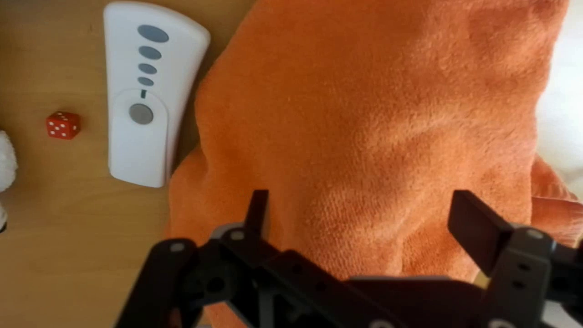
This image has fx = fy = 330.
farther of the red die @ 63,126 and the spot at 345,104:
the red die @ 63,126
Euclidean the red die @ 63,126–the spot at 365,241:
23 centimetres
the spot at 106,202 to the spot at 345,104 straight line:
24 centimetres
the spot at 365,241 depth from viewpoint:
16 centimetres
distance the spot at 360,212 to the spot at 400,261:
4 centimetres
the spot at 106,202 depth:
30 centimetres
